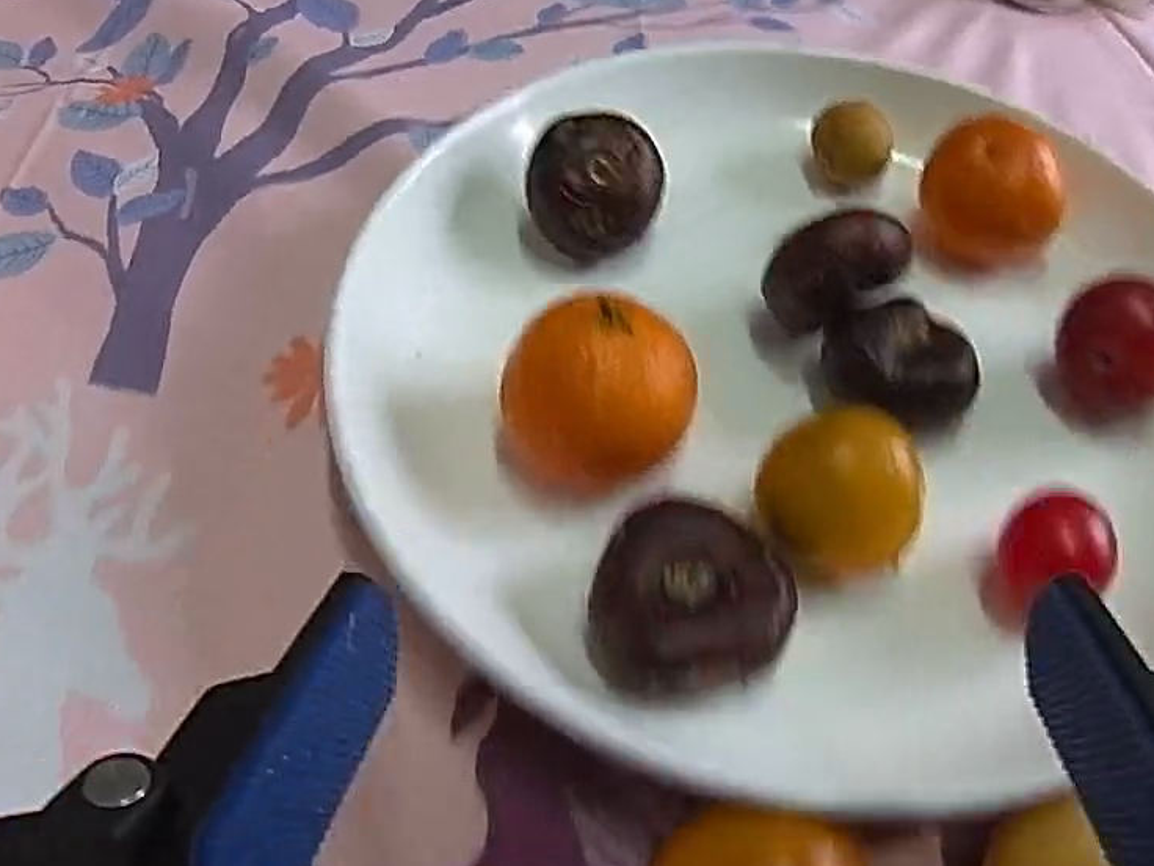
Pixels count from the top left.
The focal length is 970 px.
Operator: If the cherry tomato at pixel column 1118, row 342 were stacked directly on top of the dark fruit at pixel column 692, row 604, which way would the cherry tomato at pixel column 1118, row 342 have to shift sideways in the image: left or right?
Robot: Left
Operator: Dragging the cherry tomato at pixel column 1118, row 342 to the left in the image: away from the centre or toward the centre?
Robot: Toward the centre
